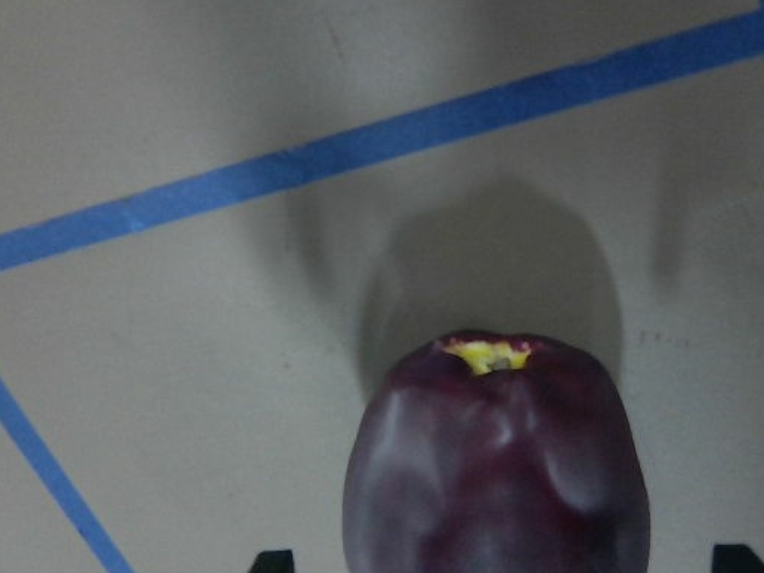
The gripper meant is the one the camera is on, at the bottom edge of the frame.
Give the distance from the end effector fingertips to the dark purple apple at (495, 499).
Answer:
Distance is 2.2 centimeters.
